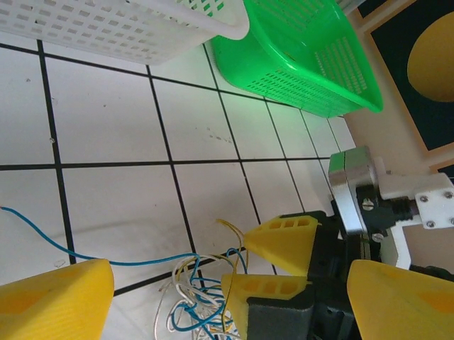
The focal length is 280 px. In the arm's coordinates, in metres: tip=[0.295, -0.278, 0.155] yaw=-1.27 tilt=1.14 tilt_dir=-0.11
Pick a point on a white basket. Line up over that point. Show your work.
White basket: pixel (140, 31)
Spot straight below the gripper: (87, 302)
Offset right in the picture ≈ -0.026 m (measured parallel to the ground, though from here the point appears right of the landing spot)
Offset up in the picture ≈ 0.196 m
Picture right, in the arm's axes = (cos(yaw), sin(yaw)) = (cos(-1.27), sin(-1.27)) = (0.296, -0.955)
Picture up, in the arm's axes = (-sin(yaw), cos(yaw)) = (0.955, 0.296)
Move = offset right × picture right + offset up × picture up = -0.026 × (0.296, -0.955) + 0.196 × (0.955, 0.296) = (0.179, 0.083) m
Goal = tip + move = (0.295, -0.278) + (0.179, 0.083) = (0.474, -0.195) m
Distance to move = √(0.179² + 0.083²) = 0.197 m
Lined up before the move (within 0.02 m)? 0.197 ≥ 0.02, so no
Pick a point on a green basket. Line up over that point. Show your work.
Green basket: pixel (278, 49)
Spot straight below the gripper: (87, 302)
Offset right in the picture ≈ 0.105 m
Offset up in the picture ≈ 0.248 m
Picture right, in the arm's axes = (cos(yaw), sin(yaw)) = (cos(-1.27), sin(-1.27)) = (0.296, -0.955)
Picture up, in the arm's axes = (-sin(yaw), cos(yaw)) = (0.955, 0.296)
Move = offset right × picture right + offset up × picture up = 0.105 × (0.296, -0.955) + 0.248 × (0.955, 0.296) = (0.268, -0.027) m
Goal = tip + move = (0.295, -0.278) + (0.268, -0.027) = (0.563, -0.305) m
Distance to move = √(0.268² + (-0.027)²) = 0.269 m
Lined up before the move (within 0.02 m)? 0.269 ≥ 0.02, so no
